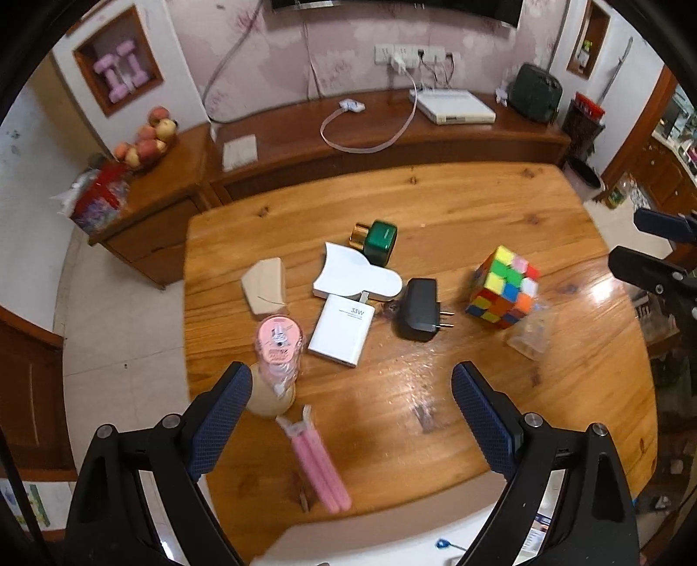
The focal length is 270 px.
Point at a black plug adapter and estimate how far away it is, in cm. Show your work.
Pixel: (419, 313)
Endpoints: (422, 341), (429, 278)
Span in the image = √((429 − 422)² + (341 − 278)²) = 63 px
Actual span ≈ 6.1 cm
Depth = focal length × actual span ÷ span in the image = 270 × 6.1 ÷ 63 = 26.1 cm
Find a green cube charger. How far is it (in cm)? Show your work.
Pixel: (373, 240)
Endpoints: (352, 233), (393, 248)
Span in the image = √((393 − 352)² + (248 − 233)²) = 44 px
Actual span ≈ 4.4 cm
Depth = focal length × actual span ÷ span in the image = 270 × 4.4 ÷ 44 = 27.0 cm
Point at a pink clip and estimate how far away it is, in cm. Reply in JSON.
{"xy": [306, 441], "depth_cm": 20.0}
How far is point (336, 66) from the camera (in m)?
0.808
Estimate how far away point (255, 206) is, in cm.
32.5
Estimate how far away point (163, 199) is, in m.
0.597
